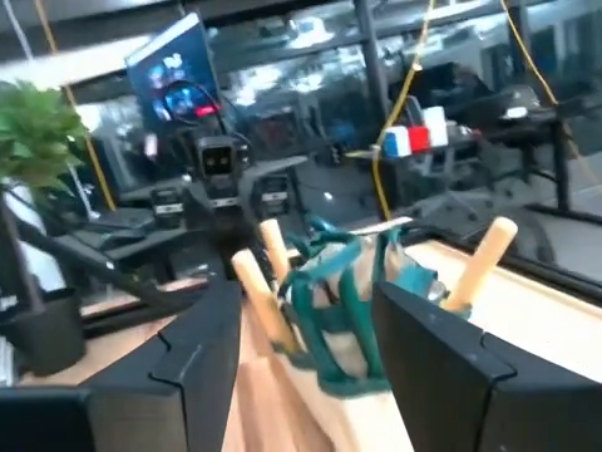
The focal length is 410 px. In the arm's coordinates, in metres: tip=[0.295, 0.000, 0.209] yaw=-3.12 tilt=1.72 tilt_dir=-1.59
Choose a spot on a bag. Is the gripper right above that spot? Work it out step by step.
Bag: pixel (349, 259)
Where the gripper would land: below the image
Offset right in the image ≈ 0.030 m
Offset up in the image ≈ 0.169 m
Image right, in the arm's axes = (cos(yaw), sin(yaw)) = (cos(-3.12), sin(-3.12)) = (-1.000, -0.022)
Image up, in the arm's axes = (-sin(yaw), cos(yaw)) = (0.022, -1.000)
Move = offset right × image right + offset up × image up = 0.030 × (-1.000, -0.022) + 0.169 × (0.022, -1.000) = (-0.026, -0.170) m
Goal = tip + move = (0.295, 0.000) + (-0.026, -0.170) = (0.269, -0.170) m
Distance to move = √((-0.026)² + (-0.170)²) = 0.172 m
Lined up (within 0.02 m)? 0.172 ≥ 0.02, so no
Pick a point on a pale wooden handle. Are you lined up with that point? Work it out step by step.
Pale wooden handle: pixel (271, 230)
Where the gripper would land: below the image
Offset right in the image ≈ -0.025 m
Offset up in the image ≈ 0.275 m
Image right, in the arm's axes = (cos(yaw), sin(yaw)) = (cos(-3.12), sin(-3.12)) = (-1.000, -0.022)
Image up, in the arm's axes = (-sin(yaw), cos(yaw)) = (0.022, -1.000)
Move = offset right × image right + offset up × image up = -0.025 × (-1.000, -0.022) + 0.275 × (0.022, -1.000) = (0.031, -0.274) m
Goal = tip + move = (0.295, 0.000) + (0.031, -0.274) = (0.326, -0.274) m
Distance to move = √(0.031² + (-0.274)²) = 0.276 m
Lined up (within 0.02 m)? 0.276 ≥ 0.02, so no
